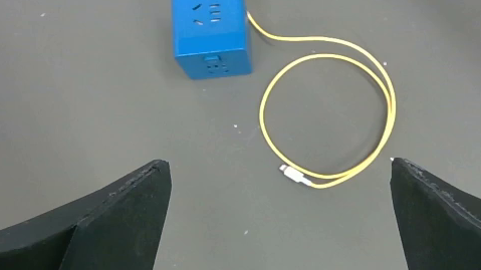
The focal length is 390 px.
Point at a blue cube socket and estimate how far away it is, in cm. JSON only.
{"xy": [212, 42], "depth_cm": 30.9}
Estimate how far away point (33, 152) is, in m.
0.356
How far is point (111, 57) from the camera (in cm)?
37.3
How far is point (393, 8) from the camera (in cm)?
37.4
